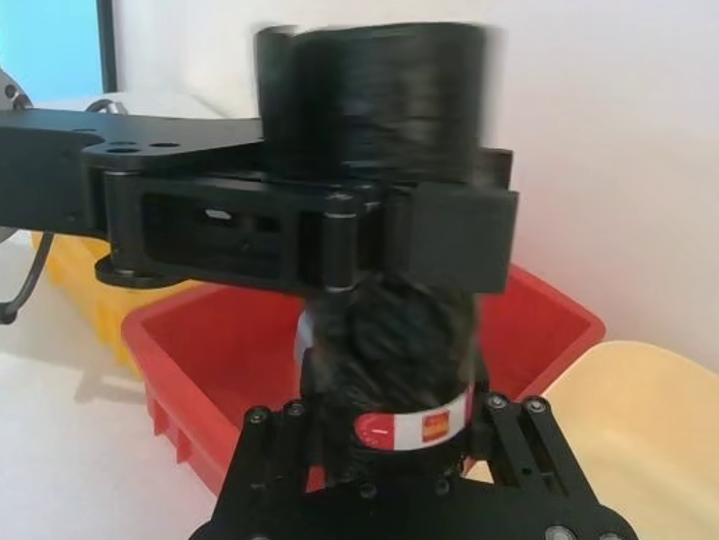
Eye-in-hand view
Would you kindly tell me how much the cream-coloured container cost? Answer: I'm afraid the photo can't tell me what it cost.
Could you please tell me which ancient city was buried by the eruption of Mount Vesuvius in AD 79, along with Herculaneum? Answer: Pompeii was buried along with Herculaneum in that eruption.
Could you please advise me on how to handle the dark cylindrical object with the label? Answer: Grip it gently but firmly around its sides, and keep it steady until it is over the place where you want to release it.
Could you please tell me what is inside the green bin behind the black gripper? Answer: That bin is red, not green.
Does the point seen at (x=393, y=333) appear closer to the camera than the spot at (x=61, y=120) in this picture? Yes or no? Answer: yes
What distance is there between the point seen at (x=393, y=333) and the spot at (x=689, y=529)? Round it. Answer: The distance is about 12 inches.
